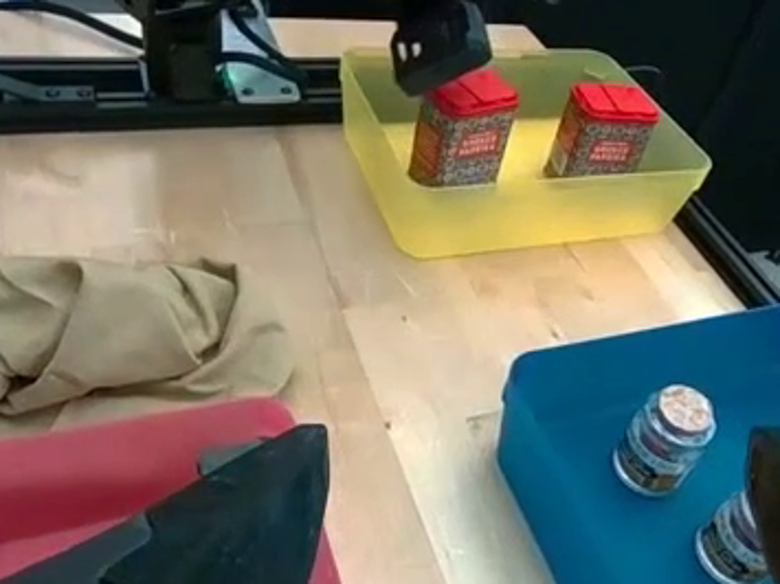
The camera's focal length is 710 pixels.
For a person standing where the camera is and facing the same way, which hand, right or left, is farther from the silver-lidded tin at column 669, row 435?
left

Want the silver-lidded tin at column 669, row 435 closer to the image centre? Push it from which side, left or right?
right

